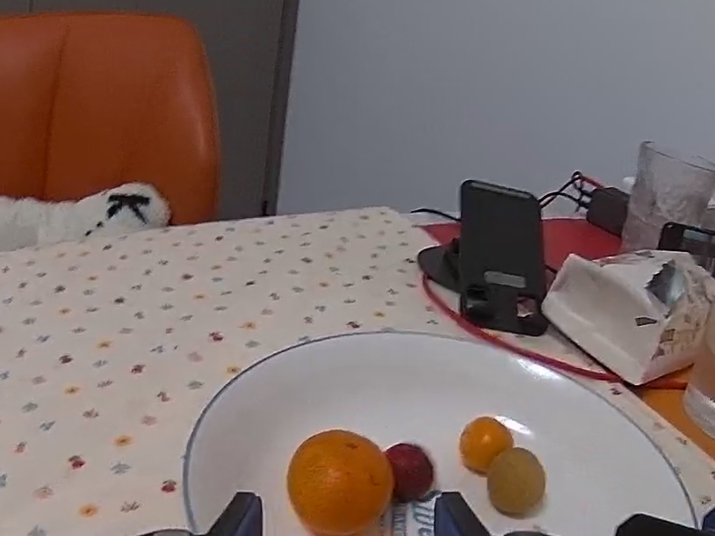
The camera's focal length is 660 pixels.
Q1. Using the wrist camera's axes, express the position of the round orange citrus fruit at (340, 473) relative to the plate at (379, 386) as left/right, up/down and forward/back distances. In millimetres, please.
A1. 18 left; 29 down; 76 back

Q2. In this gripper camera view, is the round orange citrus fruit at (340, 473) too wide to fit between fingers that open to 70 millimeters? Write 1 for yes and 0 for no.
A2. 0

